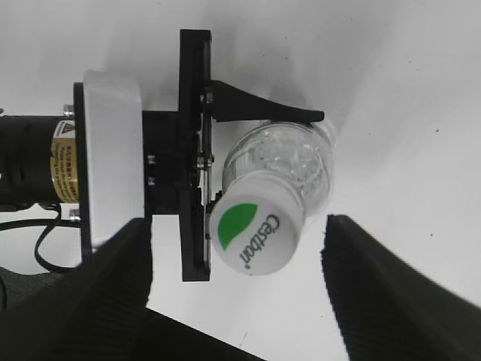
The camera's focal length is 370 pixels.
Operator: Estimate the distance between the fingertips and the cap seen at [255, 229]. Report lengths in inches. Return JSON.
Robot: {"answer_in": 0.3}
